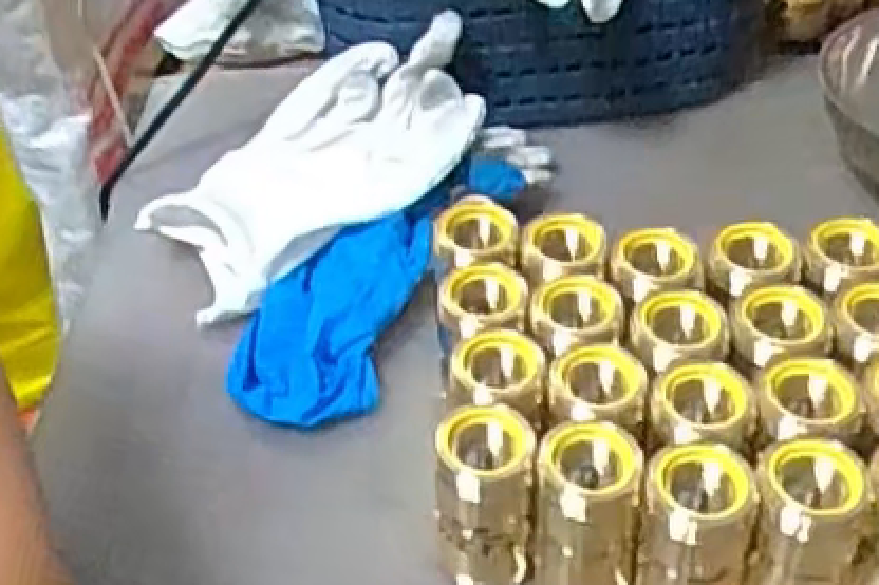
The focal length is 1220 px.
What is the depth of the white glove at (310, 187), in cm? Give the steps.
Edge pixels: (141, 231), (461, 19)
Real size ~ 18.1 cm
Size in pixels = sqrt((461 - 141)**2 + (231 - 19)**2) = 384 px
Distance = focal length * real size / size in pixels = 1220 * 18.1 / 384 = 57.5 cm
